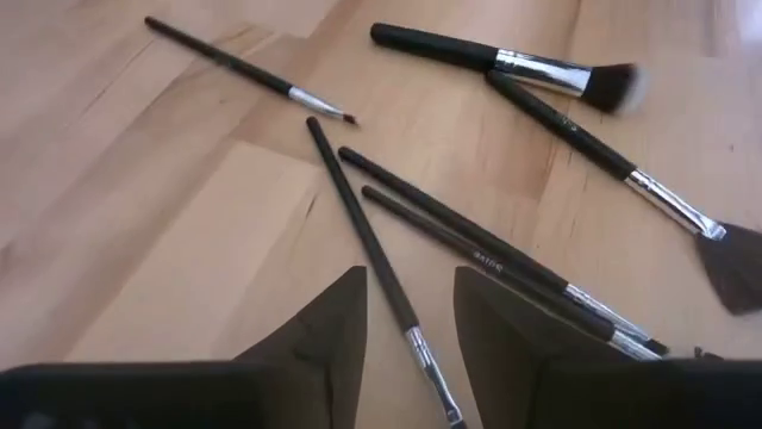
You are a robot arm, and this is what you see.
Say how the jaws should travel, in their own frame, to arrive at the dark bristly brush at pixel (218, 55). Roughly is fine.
Left: 9 centimetres, up: 6 centimetres, forward: 12 centimetres
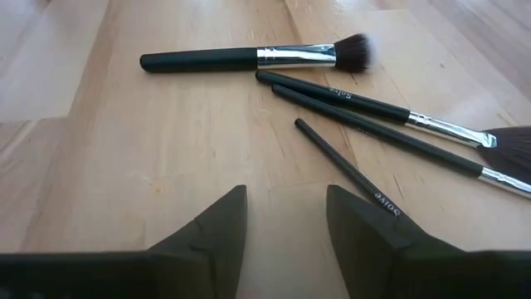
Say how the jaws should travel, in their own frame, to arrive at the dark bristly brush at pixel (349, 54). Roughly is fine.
Right: 4 centimetres, up: 5 centimetres, forward: 6 centimetres
